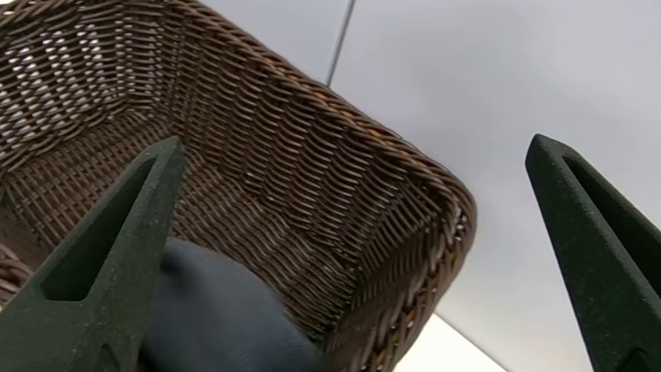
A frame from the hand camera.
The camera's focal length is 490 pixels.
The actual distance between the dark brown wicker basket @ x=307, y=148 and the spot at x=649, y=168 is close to 19.2 centimeters.
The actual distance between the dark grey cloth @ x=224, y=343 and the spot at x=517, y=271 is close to 17.3 centimeters.
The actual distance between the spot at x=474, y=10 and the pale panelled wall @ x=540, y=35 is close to 3.4 centimeters.
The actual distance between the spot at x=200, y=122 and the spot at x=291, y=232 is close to 11.3 centimeters.
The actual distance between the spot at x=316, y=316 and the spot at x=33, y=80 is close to 25.8 centimeters.
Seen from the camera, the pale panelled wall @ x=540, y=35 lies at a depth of 22.5 centimeters.
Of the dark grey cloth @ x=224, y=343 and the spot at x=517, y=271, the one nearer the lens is the dark grey cloth @ x=224, y=343.
